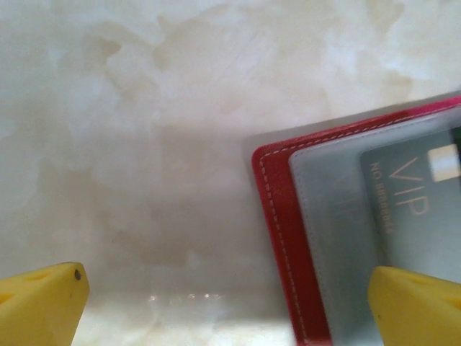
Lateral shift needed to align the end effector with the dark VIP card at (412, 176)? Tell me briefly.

6.3 centimetres to the right, approximately.

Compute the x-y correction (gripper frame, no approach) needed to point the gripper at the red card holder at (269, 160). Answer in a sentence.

You'd move 1.4 centimetres to the right and 3.3 centimetres up.

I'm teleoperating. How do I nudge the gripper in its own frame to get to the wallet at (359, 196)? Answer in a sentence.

In the end effector's own frame, reaching the wallet at (359, 196) takes a move of 4.5 centimetres to the right, 2.3 centimetres up and 1.5 centimetres forward.

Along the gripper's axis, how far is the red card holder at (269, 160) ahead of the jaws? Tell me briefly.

2.2 centimetres from the fingertips.

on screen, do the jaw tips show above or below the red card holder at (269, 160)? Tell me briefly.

The jaw tips appear below the red card holder at (269, 160) in the photo.

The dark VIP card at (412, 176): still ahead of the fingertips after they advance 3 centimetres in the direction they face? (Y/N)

N

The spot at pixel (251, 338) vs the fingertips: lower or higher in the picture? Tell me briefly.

The spot at pixel (251, 338) is lower in the picture.

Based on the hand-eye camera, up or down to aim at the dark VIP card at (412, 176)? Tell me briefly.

Up, in the camera frame.

